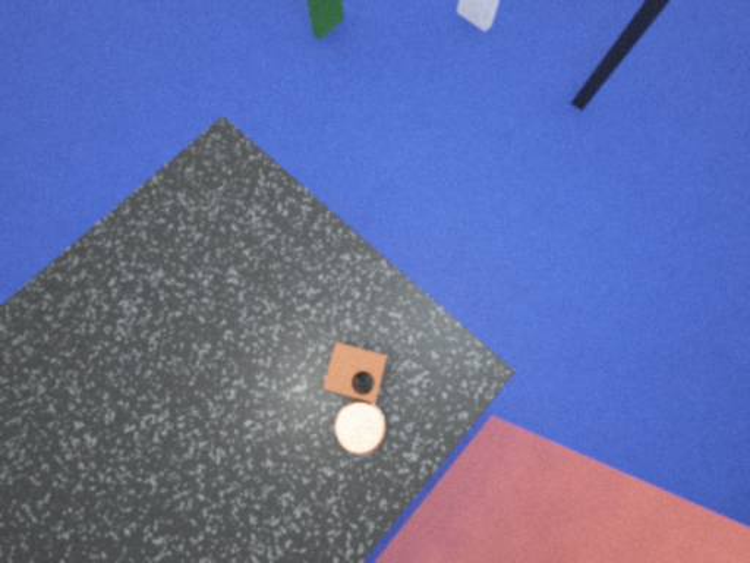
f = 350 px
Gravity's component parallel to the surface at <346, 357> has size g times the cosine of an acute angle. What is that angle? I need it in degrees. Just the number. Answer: 90
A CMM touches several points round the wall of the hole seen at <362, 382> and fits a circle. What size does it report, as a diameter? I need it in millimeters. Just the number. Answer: 39
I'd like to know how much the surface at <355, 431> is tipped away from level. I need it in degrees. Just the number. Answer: 0
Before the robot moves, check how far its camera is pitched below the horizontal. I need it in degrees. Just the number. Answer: 77
